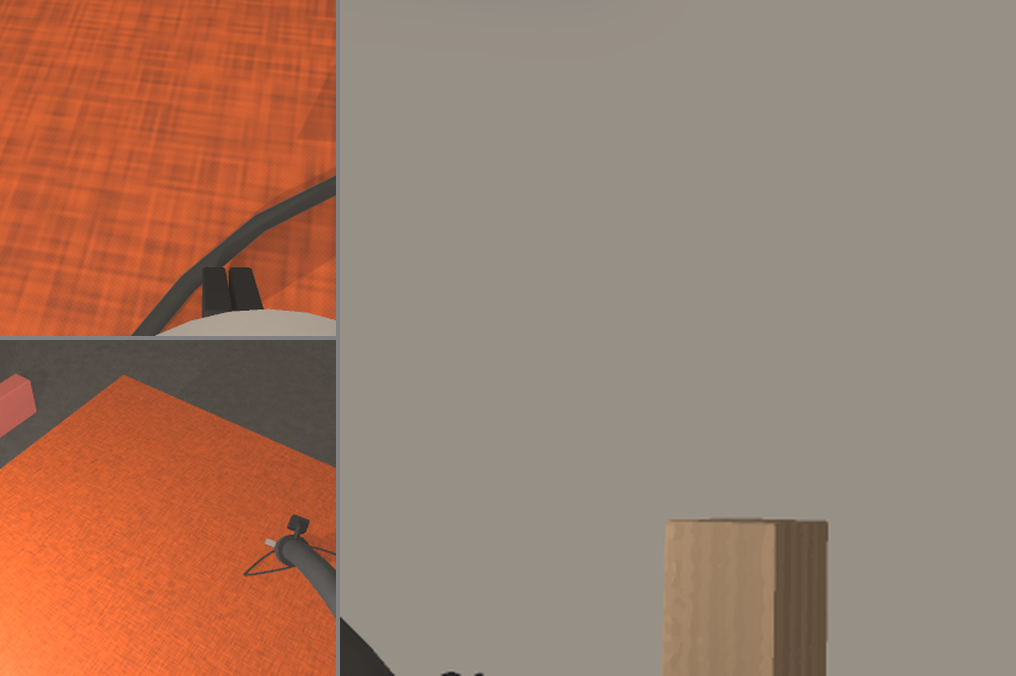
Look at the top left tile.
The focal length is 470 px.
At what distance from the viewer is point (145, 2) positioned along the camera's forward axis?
0.186m

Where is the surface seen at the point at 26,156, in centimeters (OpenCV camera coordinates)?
(-4.7, -0.4, 16.0)

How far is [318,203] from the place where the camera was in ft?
0.458

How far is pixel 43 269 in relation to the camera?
14.3 centimetres

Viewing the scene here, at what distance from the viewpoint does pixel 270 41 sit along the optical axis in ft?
0.563

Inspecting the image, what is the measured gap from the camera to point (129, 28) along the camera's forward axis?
0.181 meters

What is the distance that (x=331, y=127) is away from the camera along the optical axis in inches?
6.04

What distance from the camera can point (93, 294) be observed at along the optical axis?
13.8 cm

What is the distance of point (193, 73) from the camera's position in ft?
0.553

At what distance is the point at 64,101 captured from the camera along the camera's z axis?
16.9 cm
